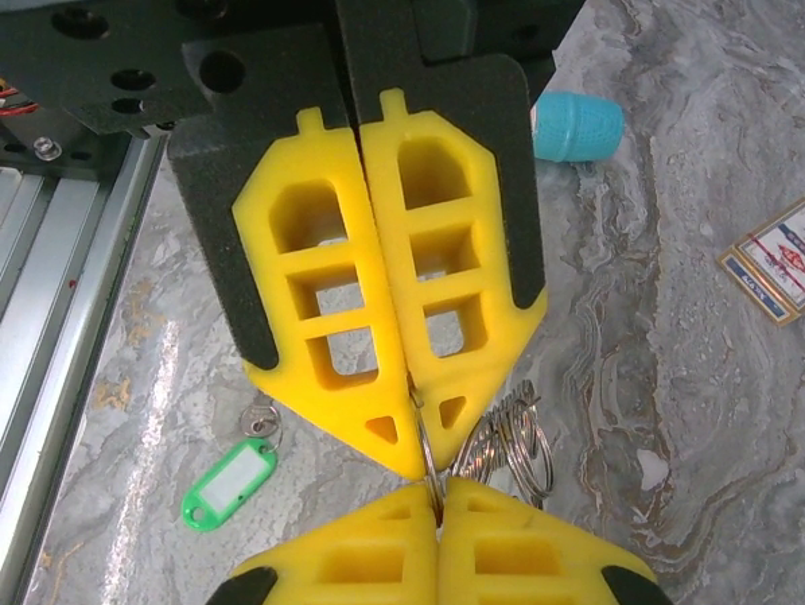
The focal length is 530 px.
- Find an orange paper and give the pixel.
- No orange paper in view, so I can't say.
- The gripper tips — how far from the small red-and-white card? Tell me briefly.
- I'd put it at 34.7 centimeters.
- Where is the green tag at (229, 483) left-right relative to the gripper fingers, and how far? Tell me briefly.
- Just about 9.6 centimeters to the left.
